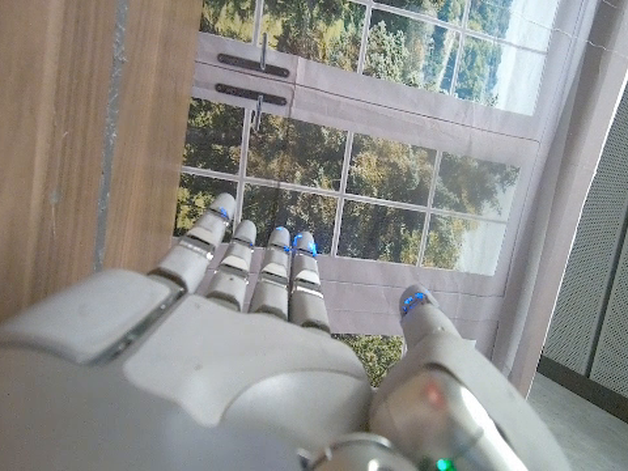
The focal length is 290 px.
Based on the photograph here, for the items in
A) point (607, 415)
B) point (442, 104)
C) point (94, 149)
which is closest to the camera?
point (94, 149)

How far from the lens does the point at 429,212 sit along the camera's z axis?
62.5 centimetres

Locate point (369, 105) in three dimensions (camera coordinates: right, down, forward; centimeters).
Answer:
(10.7, -23.1, 57.2)

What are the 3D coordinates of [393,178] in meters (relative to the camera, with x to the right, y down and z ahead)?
(0.161, -0.106, 0.600)

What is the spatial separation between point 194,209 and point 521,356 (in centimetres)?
79.3

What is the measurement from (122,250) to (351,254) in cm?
40.1

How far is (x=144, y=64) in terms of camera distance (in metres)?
0.317

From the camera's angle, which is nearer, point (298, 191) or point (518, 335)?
point (298, 191)

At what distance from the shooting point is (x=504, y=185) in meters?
0.646

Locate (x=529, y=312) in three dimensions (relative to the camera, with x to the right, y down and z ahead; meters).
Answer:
(0.504, 0.167, 0.684)

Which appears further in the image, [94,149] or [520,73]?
[520,73]

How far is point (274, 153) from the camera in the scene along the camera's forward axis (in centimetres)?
54.8

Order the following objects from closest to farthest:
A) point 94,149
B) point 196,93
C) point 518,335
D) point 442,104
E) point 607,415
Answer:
point 94,149, point 196,93, point 442,104, point 518,335, point 607,415

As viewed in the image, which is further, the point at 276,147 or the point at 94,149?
the point at 276,147

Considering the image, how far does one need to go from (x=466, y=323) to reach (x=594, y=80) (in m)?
0.551

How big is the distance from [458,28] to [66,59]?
2.127 ft

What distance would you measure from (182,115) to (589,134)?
2.691ft

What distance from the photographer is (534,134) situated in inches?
25.25

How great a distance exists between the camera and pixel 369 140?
582mm

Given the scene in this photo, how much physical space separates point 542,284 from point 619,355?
0.772 metres

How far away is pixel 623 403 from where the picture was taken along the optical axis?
1.028 meters

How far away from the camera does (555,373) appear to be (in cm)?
124.5

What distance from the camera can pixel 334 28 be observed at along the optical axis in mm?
546
